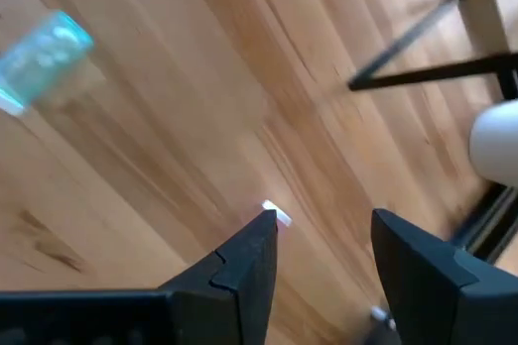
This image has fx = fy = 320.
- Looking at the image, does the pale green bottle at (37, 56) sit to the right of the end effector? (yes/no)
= no
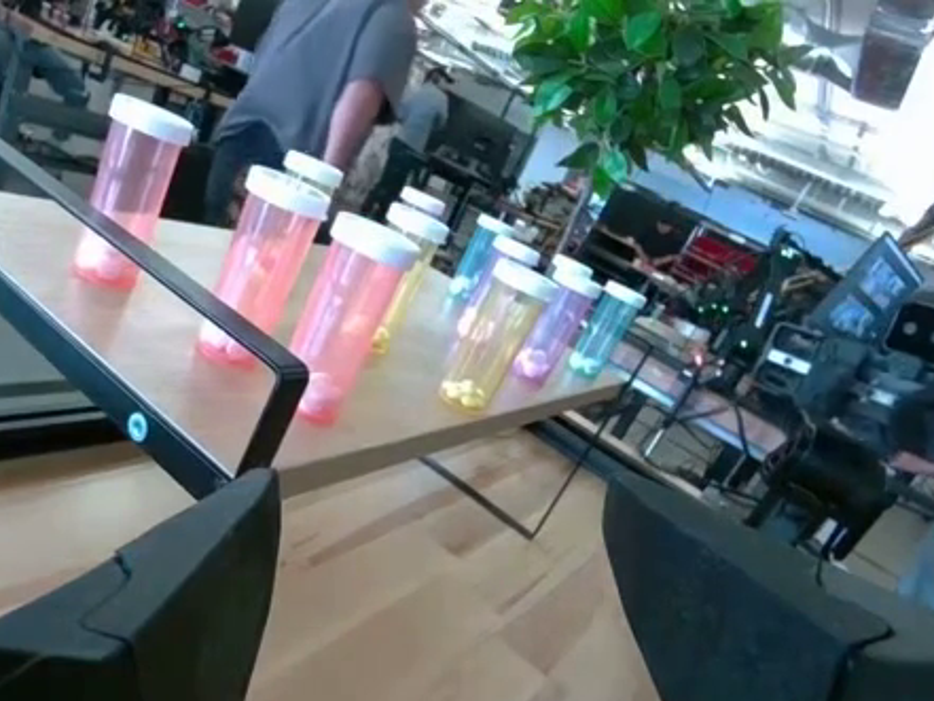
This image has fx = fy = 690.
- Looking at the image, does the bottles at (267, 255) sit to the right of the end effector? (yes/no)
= no
